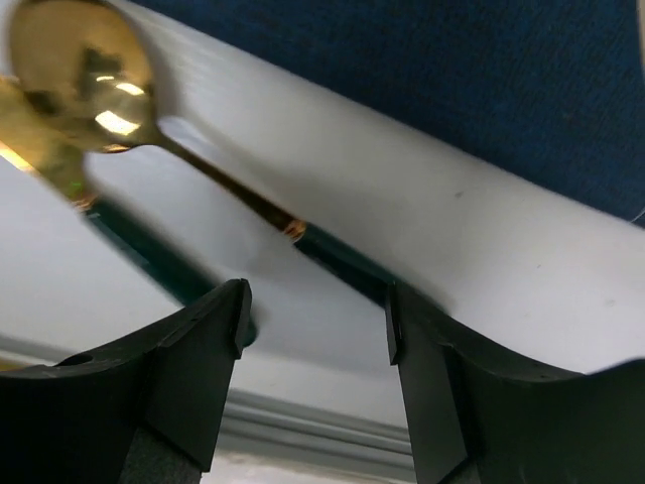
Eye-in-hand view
Question: Is the gold spoon at (82, 66) positioned to the left or right of the gripper in this frame? Tell me briefly.
Answer: Left for the gold spoon at (82, 66).

Question: Is the green handle at (184, 281) positioned to the left or right of the gripper in this frame? Tell me briefly.
Answer: Left for the green handle at (184, 281).

Question: Is the navy blue cloth placemat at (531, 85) positioned to the left or right of the gripper in this frame? Tell me briefly.
Answer: Right for the navy blue cloth placemat.

Question: How far in the gripper's pointing direction does the gold spoon at (82, 66) lie beyond the fingertips? Tell me briefly.
Answer: 2.7 cm or so.

Question: In gripper-forward terms, how far away is the navy blue cloth placemat from the tips? Tell me briefly.
Answer: It's 3.5 cm.

